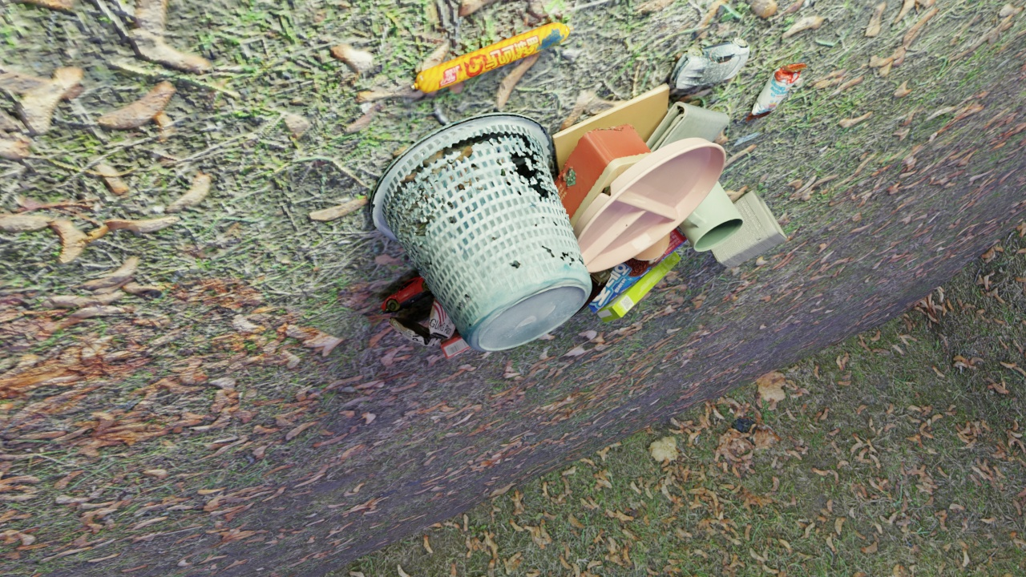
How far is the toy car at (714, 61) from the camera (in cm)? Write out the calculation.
Endpoints: (671, 73), (748, 56)
Physical size ≈ 9.1 cm
Size in the image = √((748 − 671)² + (73 − 56)²) = 79 px
Focal length ≈ 740 px
Distance = focal length × physical size / size in the image = 740 × 9.1 / 79 = 85.2 cm
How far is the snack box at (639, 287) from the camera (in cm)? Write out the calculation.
Endpoints: (602, 321), (680, 258)
Physical size ≈ 17.5 cm
Size in the image = √((680 − 602)² + (321 − 258)²) = 100 px
Distance = focal length × physical size / size in the image = 740 × 17.5 / 100 = 129.5 cm
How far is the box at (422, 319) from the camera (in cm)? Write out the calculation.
Endpoints: (398, 333), (440, 304)
Physical size ≈ 7.3 cm
Size in the image = √((440 − 398)² + (333 − 304)²) = 51 px
Distance = focal length × physical size / size in the image = 740 × 7.3 / 51 = 105.9 cm
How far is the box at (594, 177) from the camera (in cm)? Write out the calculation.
Endpoints: (561, 202), (635, 130)
Physical size ≈ 12.8 cm
Size in the image = √((635 − 561)² + (202 − 130)²) = 103 px
Distance = focal length × physical size / size in the image = 740 × 12.8 / 103 = 92.0 cm
